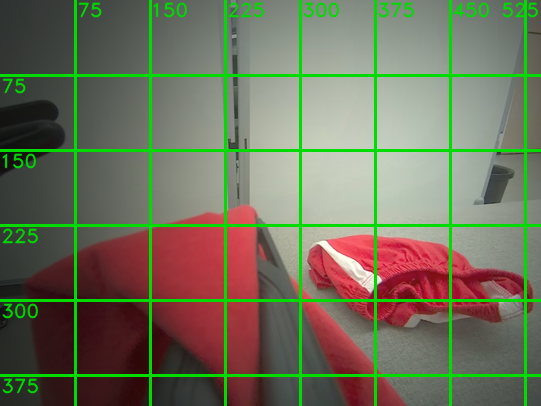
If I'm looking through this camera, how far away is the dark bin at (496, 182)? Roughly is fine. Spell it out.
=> forty-nine inches
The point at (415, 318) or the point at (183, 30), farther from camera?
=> the point at (183, 30)
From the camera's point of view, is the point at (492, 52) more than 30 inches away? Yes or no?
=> yes
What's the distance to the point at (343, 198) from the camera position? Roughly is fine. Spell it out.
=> forty-one inches
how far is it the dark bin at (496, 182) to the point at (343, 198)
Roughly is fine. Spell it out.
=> twenty-eight inches
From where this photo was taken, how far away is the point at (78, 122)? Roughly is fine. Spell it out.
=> twenty-eight inches
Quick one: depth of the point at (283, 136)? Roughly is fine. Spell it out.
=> thirty-five inches
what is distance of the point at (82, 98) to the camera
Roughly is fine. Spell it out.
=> twenty-eight inches
